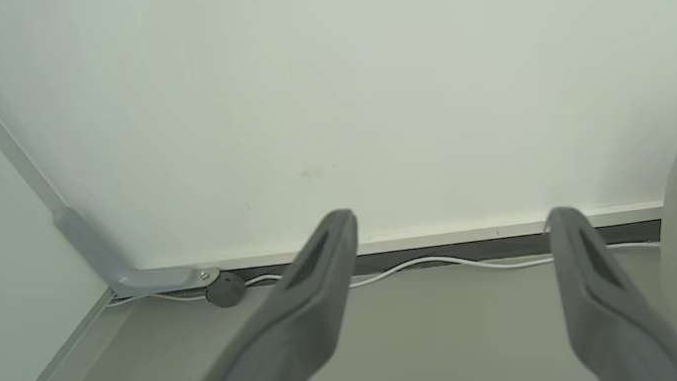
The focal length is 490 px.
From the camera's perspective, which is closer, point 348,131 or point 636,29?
point 636,29

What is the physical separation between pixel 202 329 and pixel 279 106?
0.38 m

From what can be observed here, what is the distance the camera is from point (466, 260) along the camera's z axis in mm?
689

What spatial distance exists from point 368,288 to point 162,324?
0.34 metres

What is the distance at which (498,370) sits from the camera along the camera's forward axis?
54.3 cm

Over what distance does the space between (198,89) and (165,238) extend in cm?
28.1

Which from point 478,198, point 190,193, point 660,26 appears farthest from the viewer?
point 190,193

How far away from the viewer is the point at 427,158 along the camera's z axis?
62.4cm

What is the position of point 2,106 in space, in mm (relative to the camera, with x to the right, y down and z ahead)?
(-436, -111, 726)

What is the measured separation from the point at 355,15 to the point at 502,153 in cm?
24.2

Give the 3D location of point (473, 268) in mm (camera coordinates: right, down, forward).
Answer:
(191, 111, 679)

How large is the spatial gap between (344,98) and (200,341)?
1.402ft

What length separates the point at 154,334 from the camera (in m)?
0.82

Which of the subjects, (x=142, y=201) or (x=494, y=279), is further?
(x=142, y=201)

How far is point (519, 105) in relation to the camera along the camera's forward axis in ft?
1.80

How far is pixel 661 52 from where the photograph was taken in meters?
0.47

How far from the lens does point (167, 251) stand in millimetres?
838

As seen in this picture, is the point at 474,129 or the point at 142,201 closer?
the point at 474,129

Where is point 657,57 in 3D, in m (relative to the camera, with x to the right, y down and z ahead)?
(0.340, -0.144, 0.472)

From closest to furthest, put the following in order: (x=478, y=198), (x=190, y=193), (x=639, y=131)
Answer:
(x=639, y=131)
(x=478, y=198)
(x=190, y=193)

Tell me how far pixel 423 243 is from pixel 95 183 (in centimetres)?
47.9

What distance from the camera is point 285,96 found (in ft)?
2.04

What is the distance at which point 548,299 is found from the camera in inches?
23.13
